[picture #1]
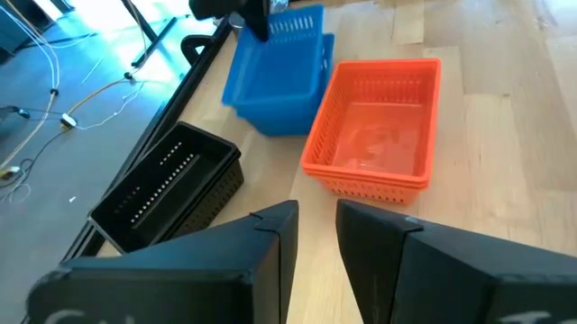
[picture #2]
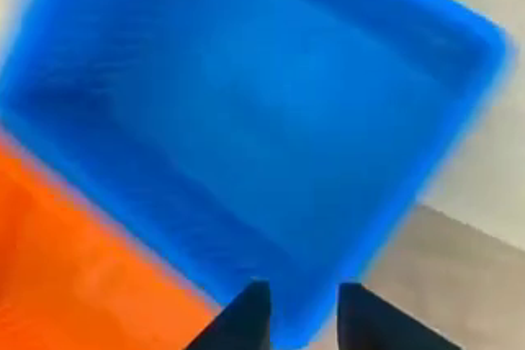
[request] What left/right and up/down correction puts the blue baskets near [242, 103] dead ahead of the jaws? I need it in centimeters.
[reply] 1.7 left / 2.2 up
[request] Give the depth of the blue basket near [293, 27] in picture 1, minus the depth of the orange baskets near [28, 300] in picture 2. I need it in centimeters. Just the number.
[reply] 14.0
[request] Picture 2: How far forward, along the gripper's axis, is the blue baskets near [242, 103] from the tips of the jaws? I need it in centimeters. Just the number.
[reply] 13.4
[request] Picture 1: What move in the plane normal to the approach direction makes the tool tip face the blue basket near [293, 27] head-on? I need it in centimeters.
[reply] 0.8 left / 9.9 up
